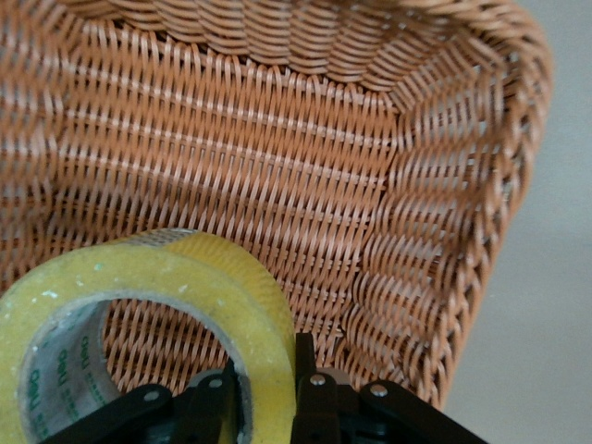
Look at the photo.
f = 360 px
Input: How far into the scene is pixel x=372, y=369, counting from the camera (meters)?
Output: About 0.178 metres from the camera.
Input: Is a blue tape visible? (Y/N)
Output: N
Input: tape visible? (Y/N)
Output: Y
Input: Judging from the image, how far is pixel x=530, y=141 from pixel x=196, y=281 (meters)?
Output: Straight line: 0.132 metres.
